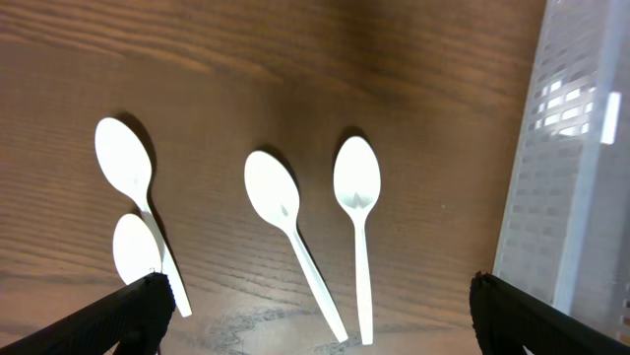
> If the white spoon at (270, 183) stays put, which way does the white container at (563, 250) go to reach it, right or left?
left
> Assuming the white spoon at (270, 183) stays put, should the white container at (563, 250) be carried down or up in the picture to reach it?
up
